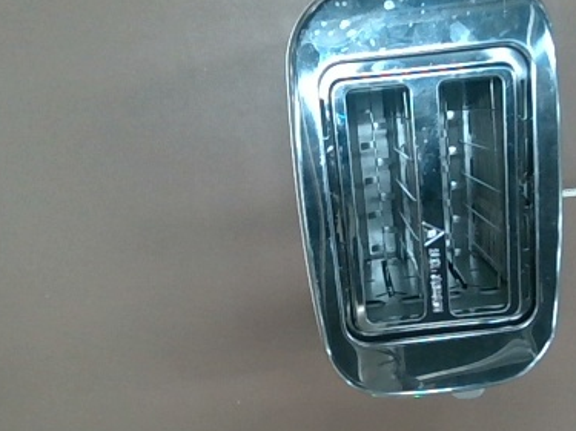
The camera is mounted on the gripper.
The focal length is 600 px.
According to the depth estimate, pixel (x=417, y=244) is 35.3 cm from the camera.
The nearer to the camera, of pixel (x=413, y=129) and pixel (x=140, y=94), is pixel (x=413, y=129).
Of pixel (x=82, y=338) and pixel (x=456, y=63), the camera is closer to pixel (x=456, y=63).
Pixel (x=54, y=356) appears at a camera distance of 57.8 cm.
